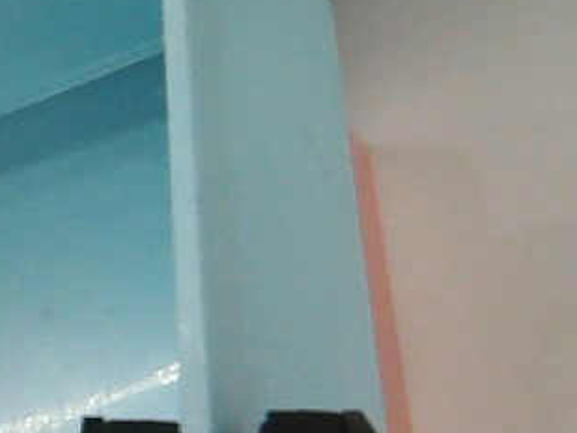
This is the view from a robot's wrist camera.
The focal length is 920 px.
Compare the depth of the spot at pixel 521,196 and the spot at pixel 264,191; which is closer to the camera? The spot at pixel 264,191
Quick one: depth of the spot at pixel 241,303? About 0.127 m
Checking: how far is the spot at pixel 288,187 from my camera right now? About 0.170 m
